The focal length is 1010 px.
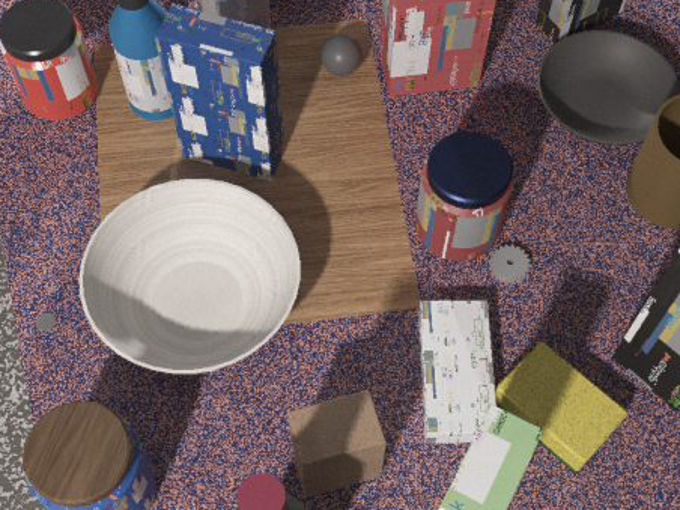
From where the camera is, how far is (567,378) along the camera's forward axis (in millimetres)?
876

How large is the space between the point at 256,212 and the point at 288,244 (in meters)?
0.048

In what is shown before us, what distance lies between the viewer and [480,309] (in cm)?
91.7

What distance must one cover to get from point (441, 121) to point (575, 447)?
0.374 meters

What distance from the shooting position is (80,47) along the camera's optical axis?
98.8cm

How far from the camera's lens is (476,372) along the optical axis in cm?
88.7

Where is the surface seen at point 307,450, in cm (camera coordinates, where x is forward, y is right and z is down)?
(78.1, -2.5, 15.2)

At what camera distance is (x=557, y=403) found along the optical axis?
0.864 metres

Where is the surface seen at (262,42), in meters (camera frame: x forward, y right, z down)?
(0.865, -0.066, -0.179)

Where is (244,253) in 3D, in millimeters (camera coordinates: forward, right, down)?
(957, -90, -1)

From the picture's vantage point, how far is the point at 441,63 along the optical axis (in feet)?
3.372

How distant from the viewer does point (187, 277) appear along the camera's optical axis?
3.130ft

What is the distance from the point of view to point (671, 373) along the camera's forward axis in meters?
0.862

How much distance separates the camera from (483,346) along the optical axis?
2.948ft
